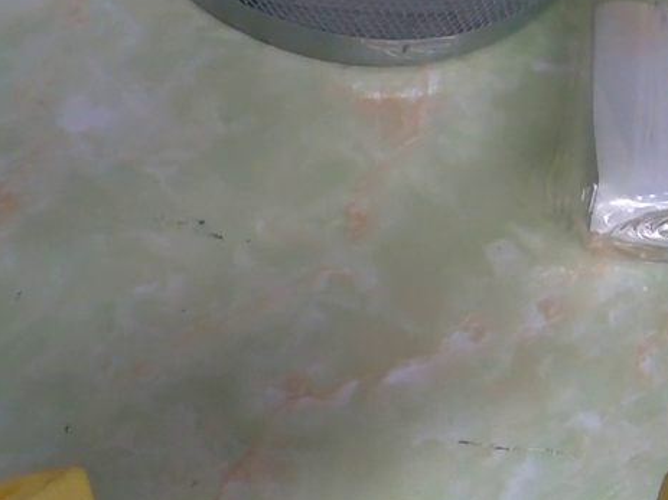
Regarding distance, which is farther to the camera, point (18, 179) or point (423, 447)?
point (18, 179)

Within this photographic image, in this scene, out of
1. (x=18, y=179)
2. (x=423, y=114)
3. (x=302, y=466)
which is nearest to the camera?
(x=302, y=466)

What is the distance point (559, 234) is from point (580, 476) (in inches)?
3.48

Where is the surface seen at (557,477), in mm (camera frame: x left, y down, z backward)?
(-76, 78, -184)

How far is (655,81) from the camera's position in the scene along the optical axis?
0.573 ft

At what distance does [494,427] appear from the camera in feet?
0.62

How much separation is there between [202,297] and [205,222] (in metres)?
0.03

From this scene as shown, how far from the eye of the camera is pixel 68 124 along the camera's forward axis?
21.3 centimetres

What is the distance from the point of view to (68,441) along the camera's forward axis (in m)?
0.18

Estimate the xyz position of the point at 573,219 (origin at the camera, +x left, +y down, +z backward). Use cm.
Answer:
(-9.1, -1.2, -21.2)

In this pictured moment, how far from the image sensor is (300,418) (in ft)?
0.61

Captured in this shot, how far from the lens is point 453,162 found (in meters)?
0.22

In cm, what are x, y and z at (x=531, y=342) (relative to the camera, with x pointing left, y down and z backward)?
(-7.1, 3.3, -19.9)

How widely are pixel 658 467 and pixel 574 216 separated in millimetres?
95

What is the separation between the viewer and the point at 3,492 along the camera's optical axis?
0.267ft

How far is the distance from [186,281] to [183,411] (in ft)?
0.14

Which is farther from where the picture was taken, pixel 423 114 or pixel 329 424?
pixel 423 114

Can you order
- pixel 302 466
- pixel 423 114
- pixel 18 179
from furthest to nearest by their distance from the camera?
pixel 423 114 → pixel 18 179 → pixel 302 466

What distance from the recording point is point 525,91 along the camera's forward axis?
0.23 metres

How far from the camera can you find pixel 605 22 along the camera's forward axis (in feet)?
0.68

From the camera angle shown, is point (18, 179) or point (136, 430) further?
point (18, 179)

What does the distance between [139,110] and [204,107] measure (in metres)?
0.02

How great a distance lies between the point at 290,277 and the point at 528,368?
0.09 meters
